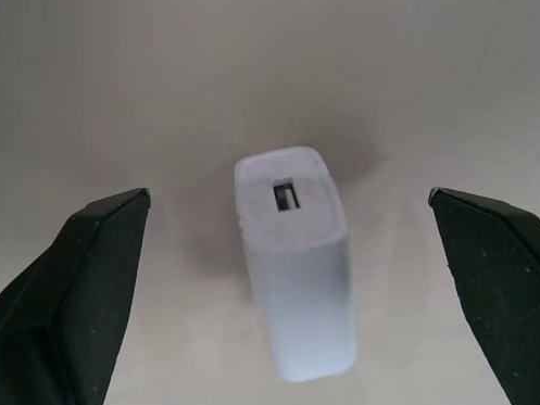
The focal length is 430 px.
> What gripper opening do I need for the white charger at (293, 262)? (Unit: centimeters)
2.1
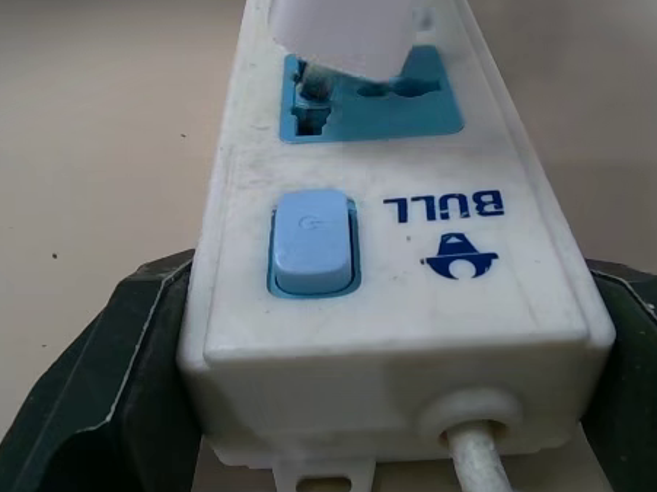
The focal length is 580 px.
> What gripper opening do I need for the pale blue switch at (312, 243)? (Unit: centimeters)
1.1
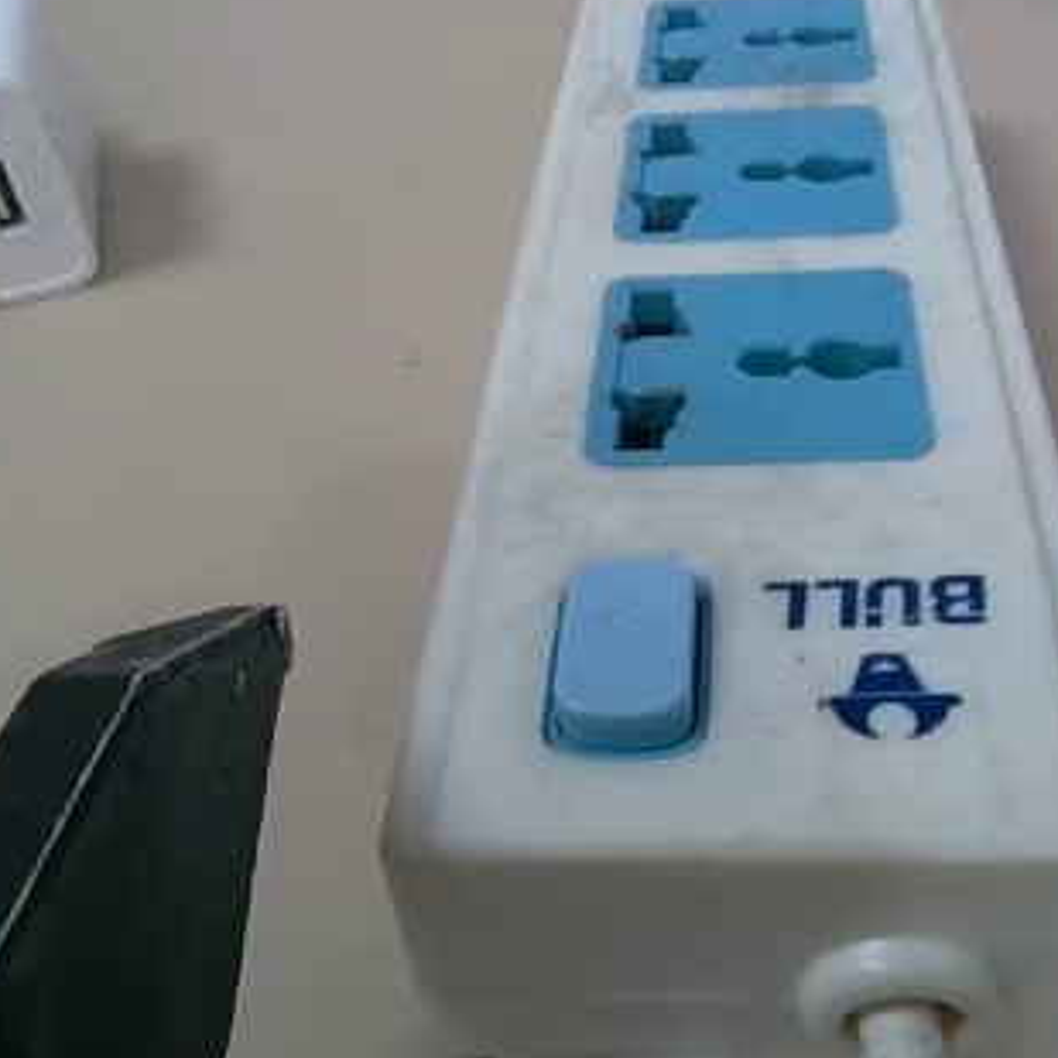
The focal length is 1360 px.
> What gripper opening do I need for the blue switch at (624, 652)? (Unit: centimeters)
1.3
